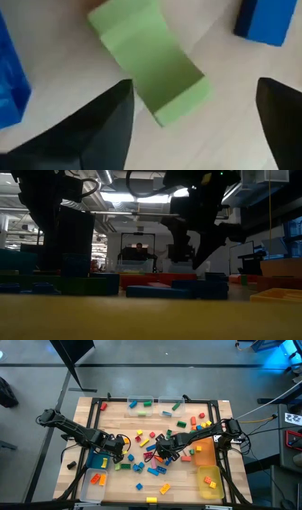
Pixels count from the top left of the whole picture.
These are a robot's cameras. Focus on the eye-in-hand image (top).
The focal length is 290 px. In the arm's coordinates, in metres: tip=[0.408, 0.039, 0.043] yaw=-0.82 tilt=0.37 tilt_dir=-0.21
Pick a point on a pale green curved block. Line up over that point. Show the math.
Pale green curved block: at (147, 52)
Spot straight below the gripper: (177, 84)
Offset right in the image ≈ -0.012 m
Offset up in the image ≈ 0.014 m
Image right, in the arm's axes = (cos(yaw), sin(yaw)) = (cos(-0.82), sin(-0.82)) = (0.682, -0.731)
Image up, in the arm's axes = (-sin(yaw), cos(yaw)) = (0.731, 0.682)
Move = offset right × image right + offset up × image up = -0.012 × (0.682, -0.731) + 0.014 × (0.731, 0.682) = (0.002, 0.018) m
New position = tip + move = (0.408, 0.039) + (0.002, 0.018) = (0.410, 0.057) m
Length of the move = √(0.002² + 0.018²) = 0.018 m
Lined up before the move (within 0.02 m)? 0.018 < 0.02, so yes
